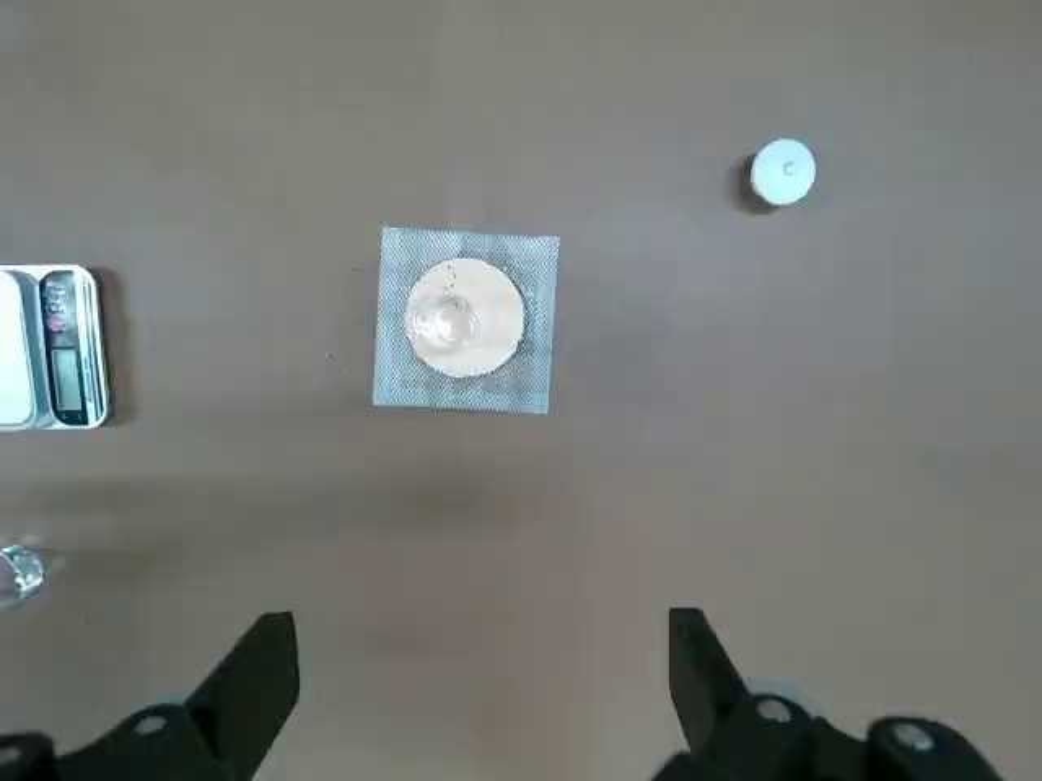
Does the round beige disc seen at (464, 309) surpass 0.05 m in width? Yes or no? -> Yes
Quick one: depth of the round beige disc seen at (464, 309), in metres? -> 0.437
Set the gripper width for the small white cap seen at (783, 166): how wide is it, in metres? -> 0.051
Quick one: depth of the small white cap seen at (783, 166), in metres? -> 0.515
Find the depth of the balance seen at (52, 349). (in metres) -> 0.566
